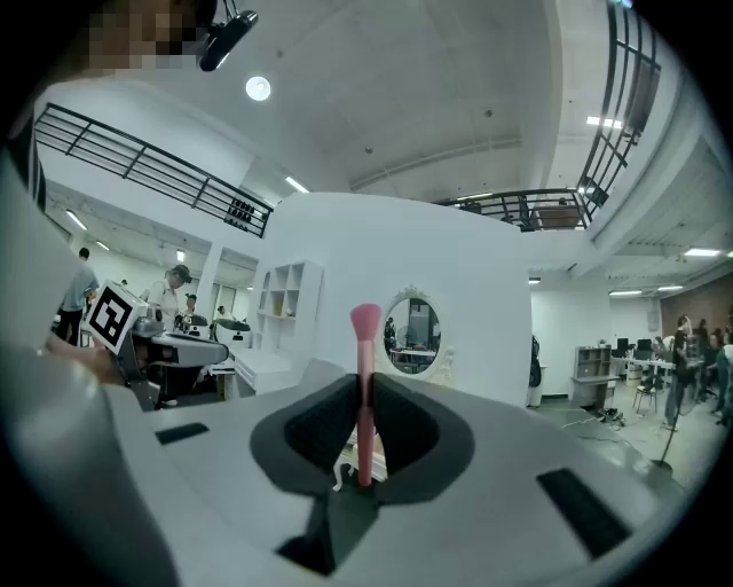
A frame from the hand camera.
What's the camera's distance to the pink makeup brush seen at [364, 373]?
0.11 metres

Looking at this photo, what's the depth of the surface at [333, 197]?
2.22 metres

Please report the distance between the lens and the surface at [365, 182].
5.47 metres

The surface at [479, 163] or the surface at [501, 290]: which one is nearer the camera?
The surface at [501, 290]

